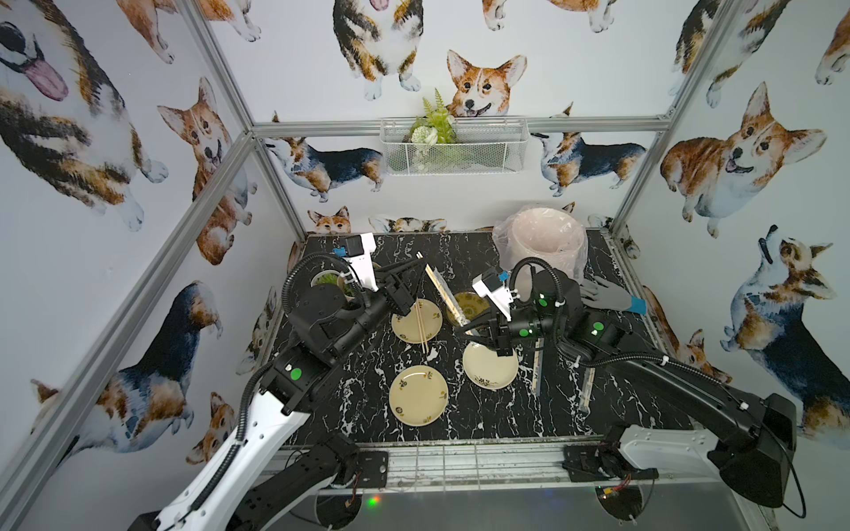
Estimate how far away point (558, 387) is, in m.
0.875
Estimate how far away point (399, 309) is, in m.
0.512
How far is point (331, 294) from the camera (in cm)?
43.2
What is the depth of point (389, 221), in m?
1.262
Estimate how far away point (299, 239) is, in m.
1.256
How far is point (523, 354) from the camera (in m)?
0.933
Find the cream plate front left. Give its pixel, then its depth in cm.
(417, 392), 85.7 cm
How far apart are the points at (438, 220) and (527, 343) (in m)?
0.566
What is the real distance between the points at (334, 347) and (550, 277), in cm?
33.1
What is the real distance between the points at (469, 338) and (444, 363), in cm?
33.2
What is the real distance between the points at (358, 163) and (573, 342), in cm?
85.3
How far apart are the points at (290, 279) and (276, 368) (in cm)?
13.8
